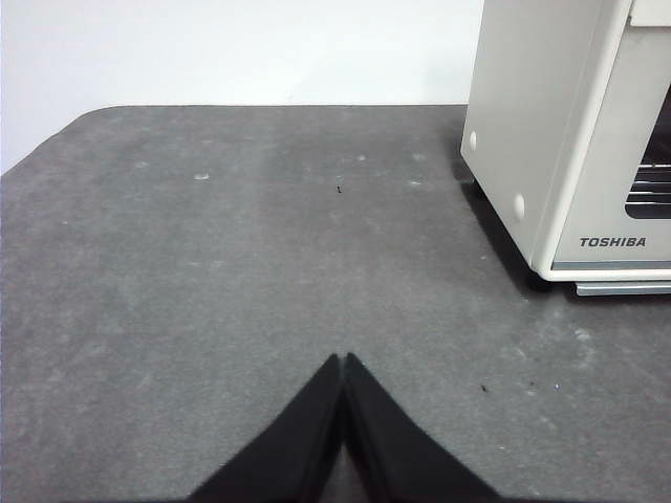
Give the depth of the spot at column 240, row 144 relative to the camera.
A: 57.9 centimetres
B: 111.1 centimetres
A

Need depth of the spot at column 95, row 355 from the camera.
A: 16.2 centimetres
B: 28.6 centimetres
B

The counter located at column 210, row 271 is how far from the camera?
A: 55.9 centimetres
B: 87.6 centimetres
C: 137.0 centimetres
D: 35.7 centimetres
D

